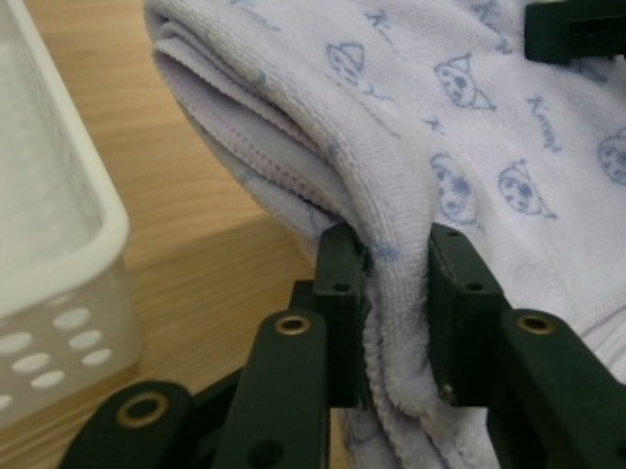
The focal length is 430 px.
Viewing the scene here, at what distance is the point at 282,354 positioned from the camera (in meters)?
0.063

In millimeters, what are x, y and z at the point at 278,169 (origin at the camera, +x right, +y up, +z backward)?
(-8, 16, -102)

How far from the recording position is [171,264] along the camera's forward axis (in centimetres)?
20.9

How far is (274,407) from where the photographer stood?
0.053m

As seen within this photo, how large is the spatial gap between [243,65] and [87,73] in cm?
25.5

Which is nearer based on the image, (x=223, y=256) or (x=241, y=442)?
(x=241, y=442)

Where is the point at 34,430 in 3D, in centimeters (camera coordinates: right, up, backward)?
(-9.8, -7.0, -15.7)

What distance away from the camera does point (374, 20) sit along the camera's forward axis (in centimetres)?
16.0

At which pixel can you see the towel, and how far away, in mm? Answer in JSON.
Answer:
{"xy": [480, 159], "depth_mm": 152}

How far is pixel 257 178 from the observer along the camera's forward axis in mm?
111

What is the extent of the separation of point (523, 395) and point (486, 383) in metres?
0.019

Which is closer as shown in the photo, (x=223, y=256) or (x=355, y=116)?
(x=355, y=116)

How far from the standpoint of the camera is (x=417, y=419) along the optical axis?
0.090 m

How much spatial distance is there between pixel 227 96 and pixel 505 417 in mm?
90

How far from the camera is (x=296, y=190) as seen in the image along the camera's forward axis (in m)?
0.108

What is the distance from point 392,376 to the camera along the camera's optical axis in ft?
0.288

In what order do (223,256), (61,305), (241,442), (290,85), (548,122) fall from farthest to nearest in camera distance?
(223,256) > (548,122) > (61,305) > (290,85) > (241,442)

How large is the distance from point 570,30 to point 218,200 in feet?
0.614
